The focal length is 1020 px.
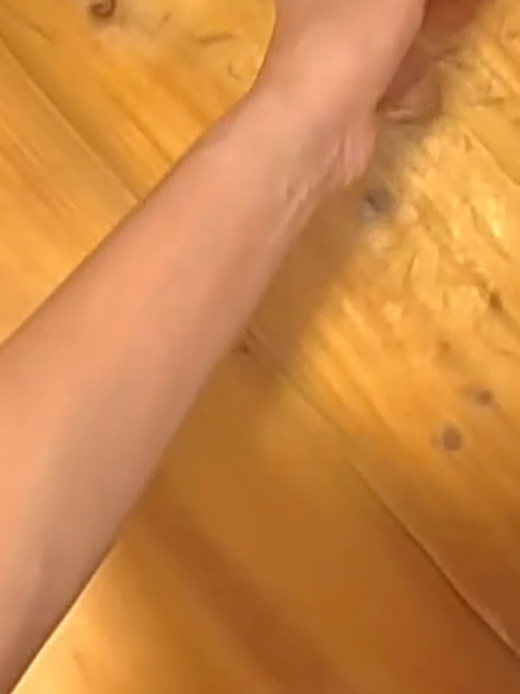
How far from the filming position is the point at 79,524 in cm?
29.4

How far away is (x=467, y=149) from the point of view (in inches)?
18.72

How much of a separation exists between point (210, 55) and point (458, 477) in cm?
22.6

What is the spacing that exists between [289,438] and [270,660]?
0.10 meters

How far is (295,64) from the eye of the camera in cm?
33.3

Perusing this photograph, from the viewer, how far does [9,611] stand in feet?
0.91

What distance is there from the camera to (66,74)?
46.2cm

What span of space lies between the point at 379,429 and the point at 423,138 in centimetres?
13.6

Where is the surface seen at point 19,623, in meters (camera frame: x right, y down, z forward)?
(-0.064, 0.073, 0.281)

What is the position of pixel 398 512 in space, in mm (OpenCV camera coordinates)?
(62, 72, 473)

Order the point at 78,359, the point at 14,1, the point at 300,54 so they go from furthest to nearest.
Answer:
the point at 14,1
the point at 300,54
the point at 78,359

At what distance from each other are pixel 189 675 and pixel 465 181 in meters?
0.26

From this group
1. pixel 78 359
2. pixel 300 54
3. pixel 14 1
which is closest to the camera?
pixel 78 359

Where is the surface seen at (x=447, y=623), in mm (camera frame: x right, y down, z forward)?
(82, 119, 471)

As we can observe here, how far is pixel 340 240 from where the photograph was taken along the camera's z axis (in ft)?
1.54

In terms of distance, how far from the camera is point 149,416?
0.31m

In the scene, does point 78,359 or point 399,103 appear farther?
point 399,103

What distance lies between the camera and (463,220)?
1.563 ft

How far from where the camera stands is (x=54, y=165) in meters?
0.47

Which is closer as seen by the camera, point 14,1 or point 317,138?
point 317,138

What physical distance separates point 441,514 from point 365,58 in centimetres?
22.4

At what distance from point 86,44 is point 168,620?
0.874ft

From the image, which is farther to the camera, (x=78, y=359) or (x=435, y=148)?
(x=435, y=148)
